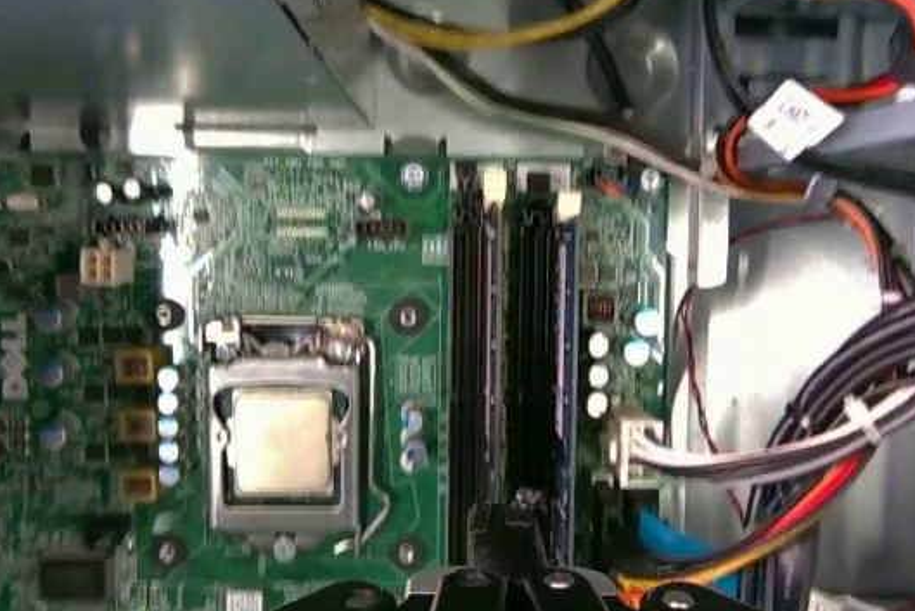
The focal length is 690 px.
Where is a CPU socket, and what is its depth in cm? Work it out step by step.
Position in the image: (284, 383)
Edges: (287, 317), (287, 532)
Size in pixels = 532 - 317 = 215 px
True size ≈ 6.6 cm
Distance from the camera = focal length · true size / size in pixels = 690 · 6.6 / 215 = 21.2 cm
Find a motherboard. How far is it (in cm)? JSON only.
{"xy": [218, 385], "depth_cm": 20.7}
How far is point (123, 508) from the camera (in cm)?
21.4
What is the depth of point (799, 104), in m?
0.135
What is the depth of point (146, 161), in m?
0.209
